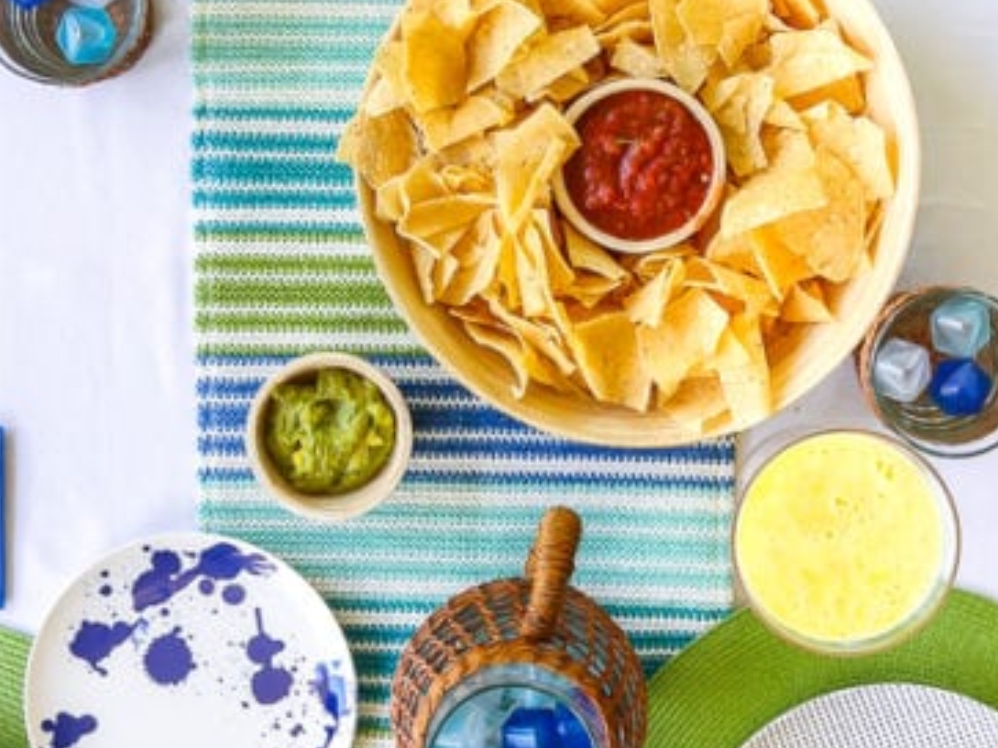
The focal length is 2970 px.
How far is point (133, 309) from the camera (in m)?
1.896
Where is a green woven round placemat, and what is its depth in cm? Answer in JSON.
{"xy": [795, 675], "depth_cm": 187.9}
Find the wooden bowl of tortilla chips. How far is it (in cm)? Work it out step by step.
Location: (515, 136)
Endpoints: (402, 1), (864, 323)
Apparent span = sqrt((864 - 402)^2 + (323 - 1)^2) = 563 px
Actual span: about 33.4 cm
Distance from the camera = focal length * actual span / apparent span = 2970 * 33.4 / 563 = 176.2 cm
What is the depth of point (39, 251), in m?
1.899
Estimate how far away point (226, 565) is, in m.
1.866
